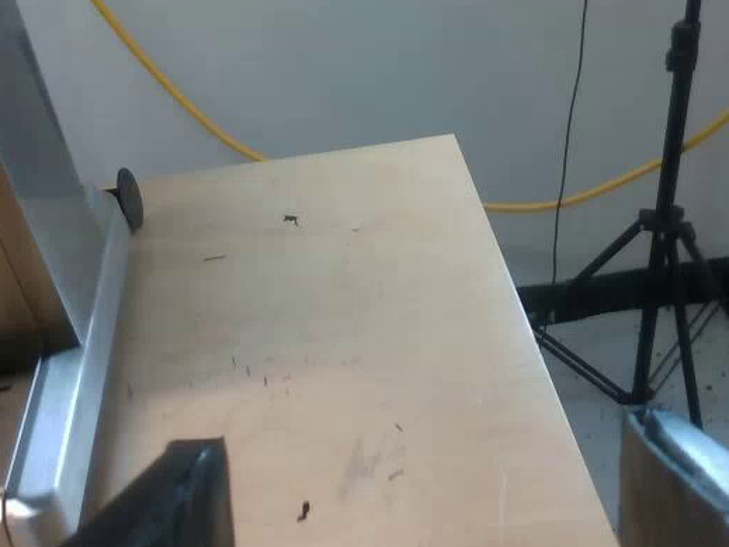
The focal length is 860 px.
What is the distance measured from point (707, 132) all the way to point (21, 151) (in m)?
0.976

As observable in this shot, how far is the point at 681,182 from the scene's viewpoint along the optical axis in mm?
1521

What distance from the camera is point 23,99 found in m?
0.521

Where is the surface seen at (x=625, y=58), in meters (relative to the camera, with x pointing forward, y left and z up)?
(1.302, -0.398, 0.328)

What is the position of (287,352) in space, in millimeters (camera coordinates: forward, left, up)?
(593, 53, -54)

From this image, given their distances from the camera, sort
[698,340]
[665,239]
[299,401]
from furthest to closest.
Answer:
[698,340], [665,239], [299,401]

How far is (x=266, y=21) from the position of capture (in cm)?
118.7

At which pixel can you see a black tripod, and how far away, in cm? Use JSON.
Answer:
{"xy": [667, 234], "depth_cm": 122.2}

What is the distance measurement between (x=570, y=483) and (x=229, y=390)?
0.228m

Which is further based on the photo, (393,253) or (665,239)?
(665,239)

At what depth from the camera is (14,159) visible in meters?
0.489

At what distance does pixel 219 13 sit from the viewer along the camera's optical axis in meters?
1.170

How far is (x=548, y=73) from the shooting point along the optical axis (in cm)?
130.1

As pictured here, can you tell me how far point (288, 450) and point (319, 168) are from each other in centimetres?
33.3

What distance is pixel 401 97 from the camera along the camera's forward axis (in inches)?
50.65

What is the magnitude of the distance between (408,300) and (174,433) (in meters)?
0.189

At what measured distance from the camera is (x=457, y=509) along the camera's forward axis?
474mm

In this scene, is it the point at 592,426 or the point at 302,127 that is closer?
the point at 302,127
